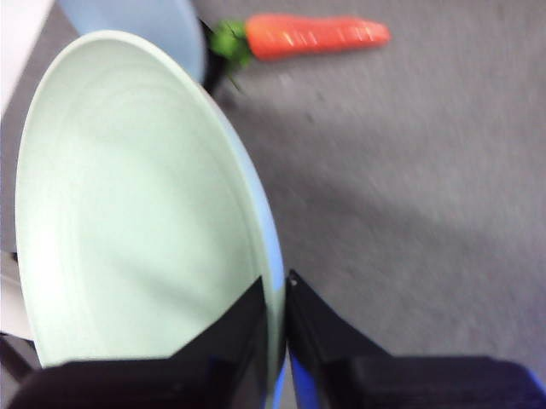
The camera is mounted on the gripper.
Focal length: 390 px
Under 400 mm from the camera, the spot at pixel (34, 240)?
Yep

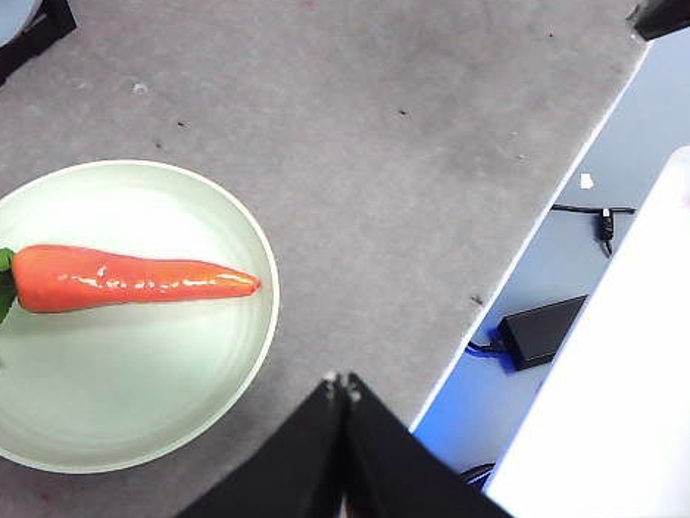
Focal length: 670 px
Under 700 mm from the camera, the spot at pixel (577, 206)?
Nope

